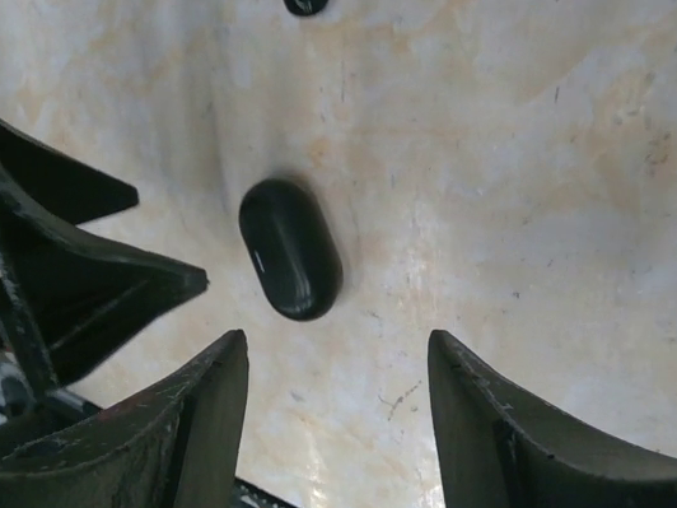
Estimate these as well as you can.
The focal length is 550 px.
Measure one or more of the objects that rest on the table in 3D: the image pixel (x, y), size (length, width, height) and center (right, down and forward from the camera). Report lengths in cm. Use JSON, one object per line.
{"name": "black oblong object", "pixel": [289, 243], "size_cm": [6.3, 3.1, 2.4], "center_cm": [-1.9, -0.3, 25.1]}

